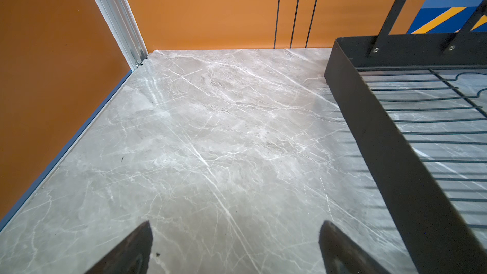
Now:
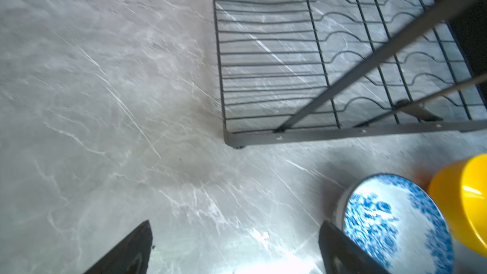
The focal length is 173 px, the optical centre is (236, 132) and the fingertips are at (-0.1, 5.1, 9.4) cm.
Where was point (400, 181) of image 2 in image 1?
out of view
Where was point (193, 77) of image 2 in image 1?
[324, 187]
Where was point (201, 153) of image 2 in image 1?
out of view
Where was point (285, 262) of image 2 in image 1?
out of view
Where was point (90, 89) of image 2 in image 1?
[195, 194]
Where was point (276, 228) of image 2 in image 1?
out of view
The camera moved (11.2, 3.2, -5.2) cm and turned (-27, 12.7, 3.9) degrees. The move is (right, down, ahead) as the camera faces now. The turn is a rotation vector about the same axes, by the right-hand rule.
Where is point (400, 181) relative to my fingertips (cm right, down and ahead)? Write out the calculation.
Same point in image 1: out of view, so can't triangulate
Depth: about 19.3 cm
Right of the camera: about 18.4 cm
Down from the camera: about 5.2 cm
From the fingertips = (right, down, depth) - fingertips = (18.4, 5.2, 19.3) - (-0.1, 5.1, 9.4) = (18.5, 0.1, 9.9) cm
Would the fingertips close on that exact spot? no
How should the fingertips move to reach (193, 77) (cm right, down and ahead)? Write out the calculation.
Same point in image 1: (324, 187)
Lens distortion: small
Corrected for the turn = (324, 187) rotated by (27, -12.7, -3.9) degrees = (278, 98)
Parallax in x = 278 - 193 = 85 px
Pixels from centre = 278 - 236 = 42 px
Depth = (focal length * move right - pixels from centre * move ahead) / parallax = (173 * 11.2 - 42 * (-5.2)) / 85 = (1937.6 - (-218.4)) / 85 = 2156 / 85 = 25.4 cm
Right of the camera: about -6.4 cm
Down from the camera: about -7.5 cm
From the fingertips = (right, down, depth) - fingertips = (-6.4, -7.5, 25.4) - (-0.1, 5.1, 9.4) = (-6.3, -12.6, 16.0) cm
Would the fingertips close on that exact spot? no
